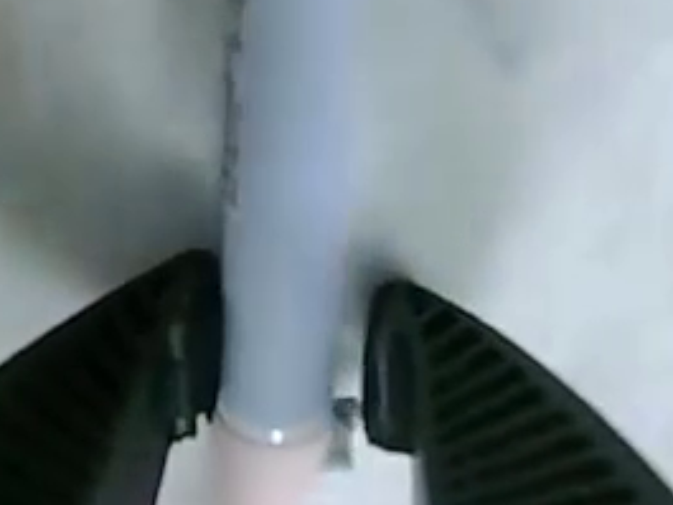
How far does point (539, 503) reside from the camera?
0.318ft

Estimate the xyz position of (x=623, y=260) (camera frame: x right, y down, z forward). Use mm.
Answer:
(35, 1, 142)

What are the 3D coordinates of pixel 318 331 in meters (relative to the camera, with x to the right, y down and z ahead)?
(-0.002, 0.009, 0.128)

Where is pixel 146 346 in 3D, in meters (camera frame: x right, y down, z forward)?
(-0.019, 0.009, 0.115)

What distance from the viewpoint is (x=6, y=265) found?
0.460ft

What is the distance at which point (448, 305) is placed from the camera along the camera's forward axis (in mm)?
126

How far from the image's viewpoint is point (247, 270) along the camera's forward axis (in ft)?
0.408

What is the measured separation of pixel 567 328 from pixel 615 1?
0.142 ft

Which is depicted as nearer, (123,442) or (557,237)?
(123,442)

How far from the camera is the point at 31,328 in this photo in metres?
0.145

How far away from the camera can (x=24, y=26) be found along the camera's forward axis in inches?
4.93

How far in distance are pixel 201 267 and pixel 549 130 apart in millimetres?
43

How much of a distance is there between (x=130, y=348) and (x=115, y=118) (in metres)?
0.031

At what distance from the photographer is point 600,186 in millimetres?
137

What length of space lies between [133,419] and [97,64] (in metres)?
0.043

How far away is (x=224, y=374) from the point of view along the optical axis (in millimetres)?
131

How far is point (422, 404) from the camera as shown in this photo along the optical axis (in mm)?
112

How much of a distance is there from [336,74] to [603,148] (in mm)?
34

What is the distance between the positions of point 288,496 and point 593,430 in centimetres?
4.6
